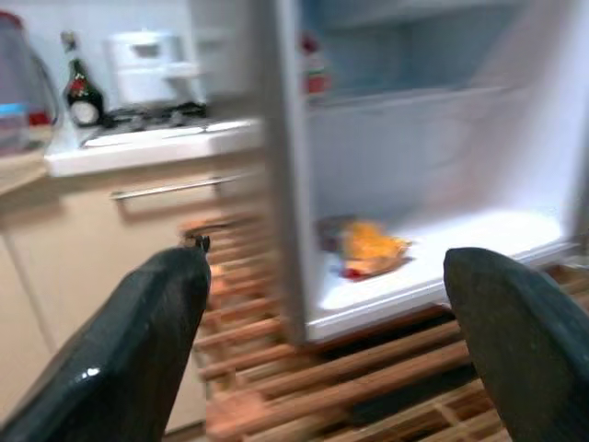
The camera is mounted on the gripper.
<question>What's the z-distance of the packet at (368, 250) from the camera? Measure in mm. Tell me briefly.</question>
<answer>The distance between the lens and the packet at (368, 250) is 430 mm.</answer>
<question>What's the z-distance of point (522, 198) from the camera? Measure in mm. Tell me briefly.</question>
<answer>The distance between the lens and point (522, 198) is 534 mm.</answer>
<question>What's the z-distance of point (43, 40) from the camera? Measure in mm. Tell me briefly.</question>
<answer>The distance between the lens and point (43, 40) is 956 mm.</answer>
<question>What's the z-distance of the counter at (148, 148) from the camera? Measure in mm. Tell me briefly.</question>
<answer>The distance between the lens and the counter at (148, 148) is 662 mm.</answer>
<question>What's the z-distance of the dark bottle at (84, 92) from the camera? Measure in mm. Tell me briefly.</question>
<answer>The distance between the lens and the dark bottle at (84, 92) is 982 mm.</answer>
<question>What's the z-distance of the white appliance at (152, 64) from the camera? Measure in mm. Tell me briefly.</question>
<answer>The distance between the lens and the white appliance at (152, 64) is 889 mm.</answer>
